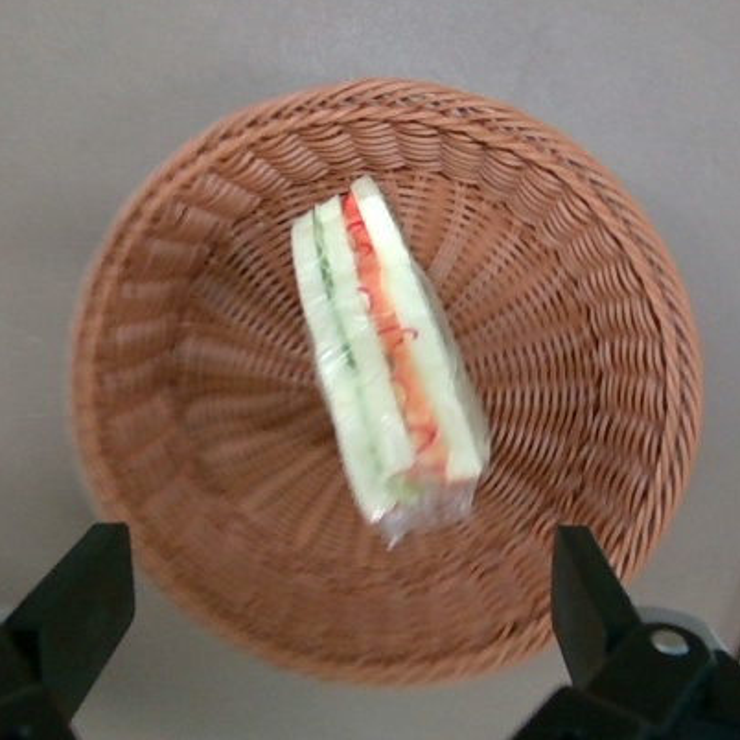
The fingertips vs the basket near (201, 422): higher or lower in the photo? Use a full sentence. In the photo, the fingertips appear lower than the basket near (201, 422).
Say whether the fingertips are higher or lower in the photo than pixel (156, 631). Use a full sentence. In the photo, the fingertips appear higher than pixel (156, 631).
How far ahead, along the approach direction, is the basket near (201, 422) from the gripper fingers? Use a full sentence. Counting only the direction the gripper points, the basket near (201, 422) is ahead of the jaw tips by 21 cm.
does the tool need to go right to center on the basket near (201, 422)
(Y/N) N
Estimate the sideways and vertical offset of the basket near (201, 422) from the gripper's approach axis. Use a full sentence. The sideways and vertical offset from the gripper's axis to the basket near (201, 422) is 9 cm left and 4 cm down.
